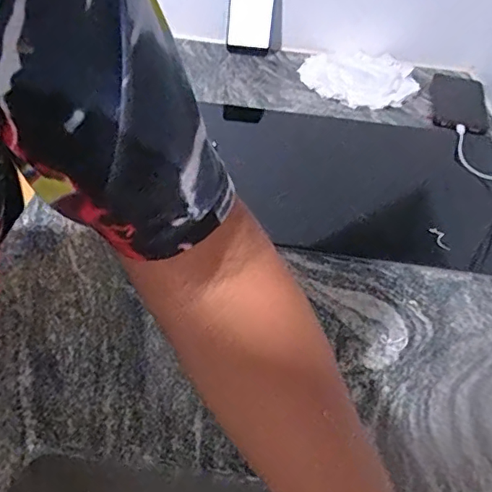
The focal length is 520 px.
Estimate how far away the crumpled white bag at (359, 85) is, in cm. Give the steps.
Opposite edges: (299, 75), (420, 85)
True size ≈ 19.7 cm
Size in pixels = √((420 - 299)² + (85 - 75)²) = 121 px
Depth = focal length × true size / size in pixels = 520 × 19.7 / 121 = 84.7 cm
